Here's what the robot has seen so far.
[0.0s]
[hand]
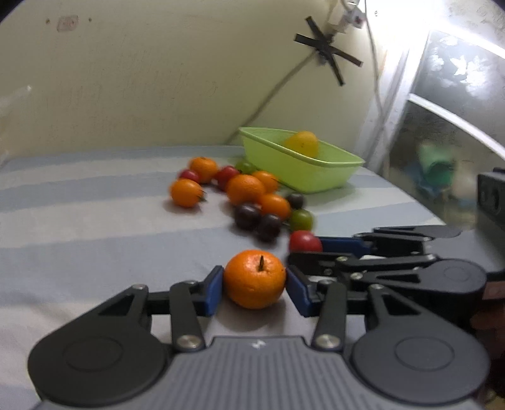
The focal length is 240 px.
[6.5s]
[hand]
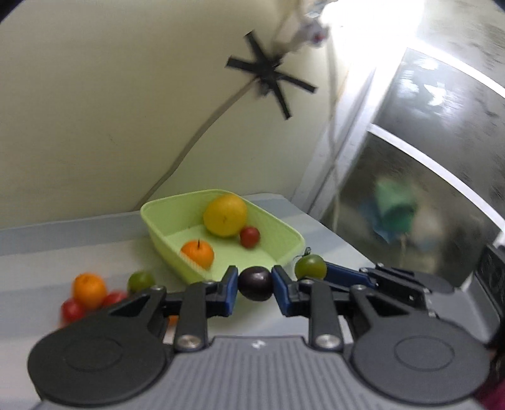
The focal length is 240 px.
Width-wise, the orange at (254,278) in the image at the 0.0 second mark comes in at thirty-seven millimetres.
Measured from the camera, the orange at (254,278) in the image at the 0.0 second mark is one hundred twenty-nine millimetres away.
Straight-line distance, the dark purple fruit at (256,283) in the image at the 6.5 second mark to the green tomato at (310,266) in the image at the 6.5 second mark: fifty millimetres.
